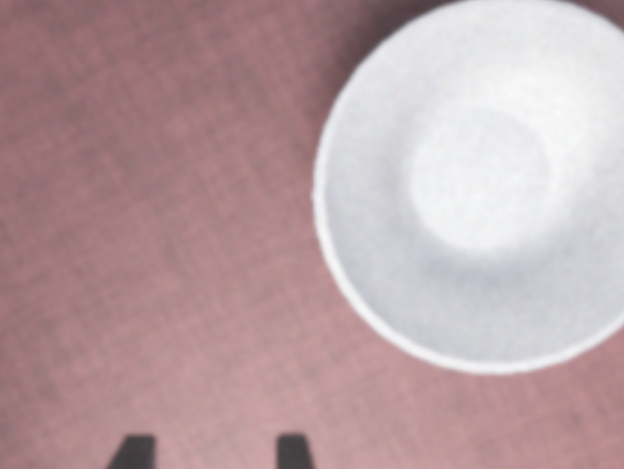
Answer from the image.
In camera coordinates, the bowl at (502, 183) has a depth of 45 cm.
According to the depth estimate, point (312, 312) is 46 cm from the camera.
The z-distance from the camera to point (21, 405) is 47 cm.
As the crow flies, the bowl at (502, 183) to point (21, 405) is 27 cm.
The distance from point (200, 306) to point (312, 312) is 6 cm.
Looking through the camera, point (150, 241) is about 45 cm away.
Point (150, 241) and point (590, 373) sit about 23 cm from each other.
